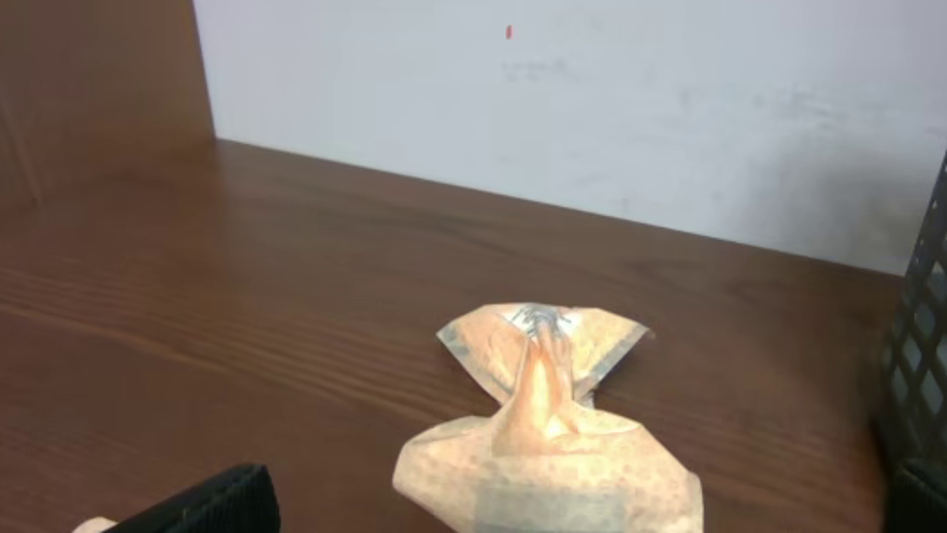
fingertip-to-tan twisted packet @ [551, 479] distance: 17.4 cm
